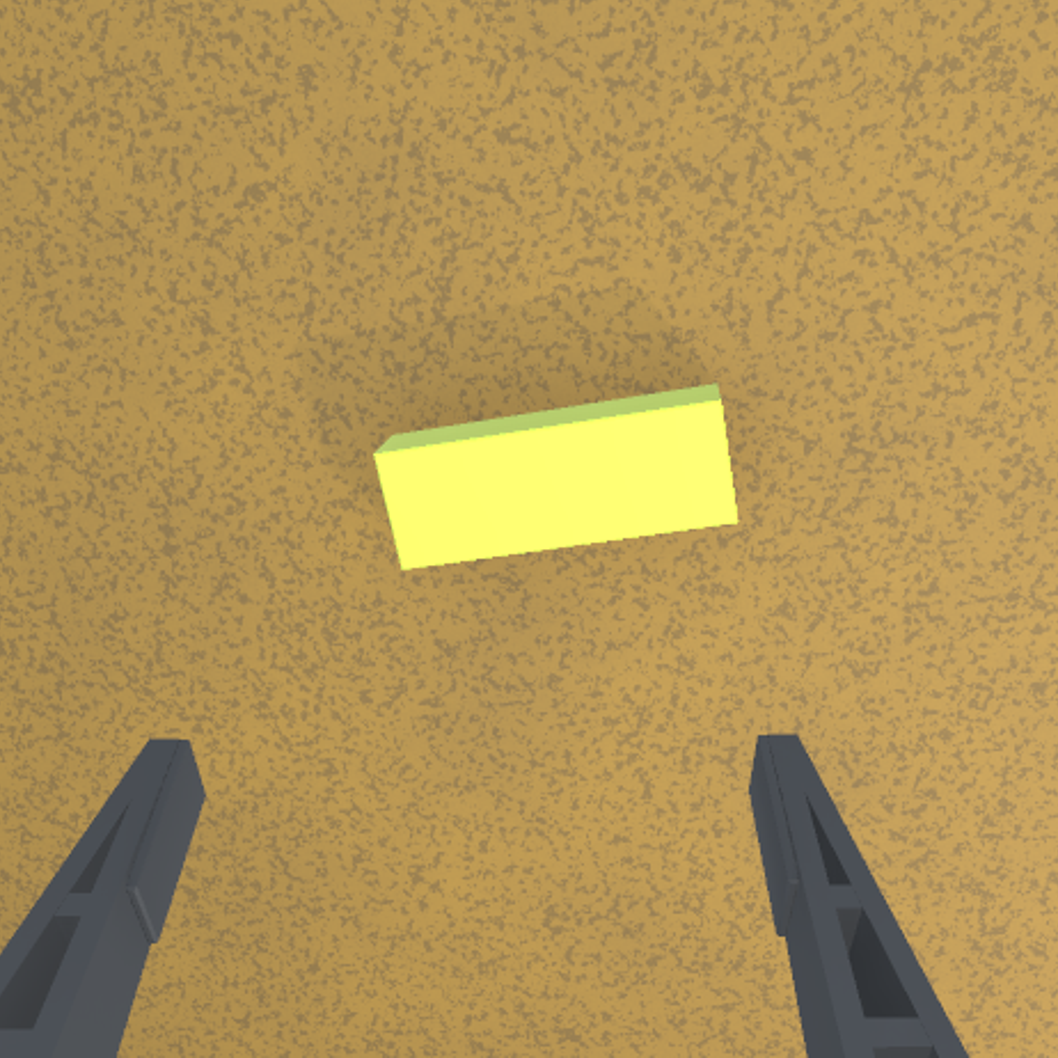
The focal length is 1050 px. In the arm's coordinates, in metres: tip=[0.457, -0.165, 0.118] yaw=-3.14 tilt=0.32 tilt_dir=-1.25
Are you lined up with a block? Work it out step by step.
Block: at (559, 477)
Where the gripper would land: (555, 505)
Error right in the image ~ 0.001 m
Error up in the image ~ 0.007 m
Image right, in the arm's axes = (cos(yaw), sin(yaw)) = (cos(-3.14), sin(-3.14)) = (-1.000, -0.002)
Image up, in the arm's axes = (-sin(yaw), cos(yaw)) = (0.002, -1.000)
Move = error right * image right + error up * image up = 0.001 * (-1.000, -0.002) + 0.007 * (0.002, -1.000) = (-0.001, -0.007) m
New position = tip + move = (0.457, -0.165) + (-0.001, -0.007) = (0.456, -0.172) m
Distance to move = sqrt((-0.001)**2 + (-0.007)**2) = 0.007 m
Lined up (within 0.02 m)? 0.007 < 0.02, so yes
